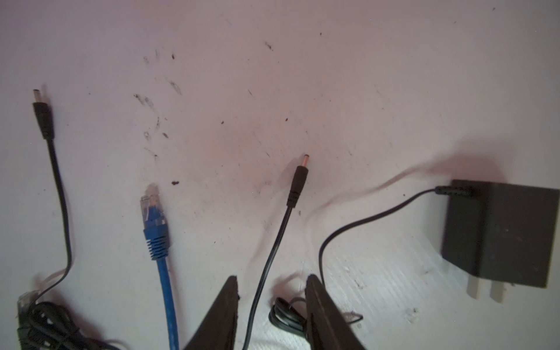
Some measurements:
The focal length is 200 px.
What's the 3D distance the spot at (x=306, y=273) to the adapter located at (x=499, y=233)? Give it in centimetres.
approximately 10.8 cm

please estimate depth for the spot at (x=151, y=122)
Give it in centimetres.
approximately 14.9 cm

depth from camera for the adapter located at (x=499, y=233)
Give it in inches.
approximately 4.0 in

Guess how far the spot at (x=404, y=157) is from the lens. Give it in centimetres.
approximately 12.9 cm

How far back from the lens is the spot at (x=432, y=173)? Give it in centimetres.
approximately 12.7 cm

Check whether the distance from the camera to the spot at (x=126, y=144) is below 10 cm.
no

